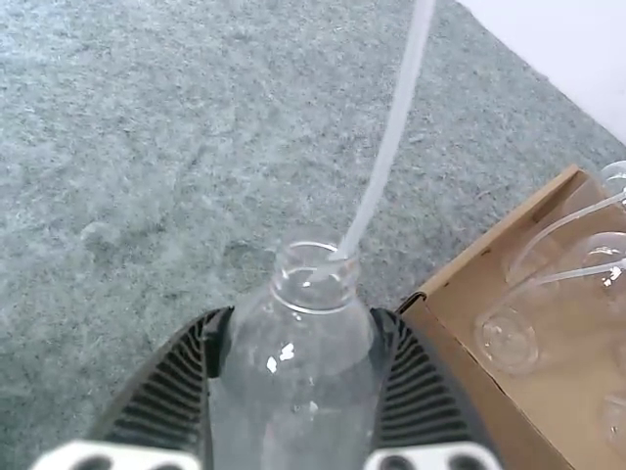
What's the z-distance of the bottle at x=292, y=393 from the camera?
[A] 3.4 centimeters
[B] 12.3 centimeters
[C] 23.3 centimeters
[D] 6.5 centimeters
B
Where along the depth axis is the spot at x=439, y=159, counting from the camera?
[A] 68.2 centimeters
[B] 37.0 centimeters
[C] 231.6 centimeters
[D] 125.7 centimeters
B
For the spot at x=78, y=409 and the spot at x=214, y=84, whose distance to the camera is larger?
[A] the spot at x=78, y=409
[B] the spot at x=214, y=84
B
Range to the spot at x=260, y=234?
[A] 13.1 centimeters
[B] 58.7 centimeters
[C] 27.7 centimeters
[D] 6.2 centimeters
C
The spot at x=244, y=87: more than 54 centimeters from the lens or not?
[A] Yes
[B] No
B
Which of the spot at x=516, y=177 and the spot at x=84, y=198 is at the greater distance from the camera?
[A] the spot at x=84, y=198
[B] the spot at x=516, y=177
B
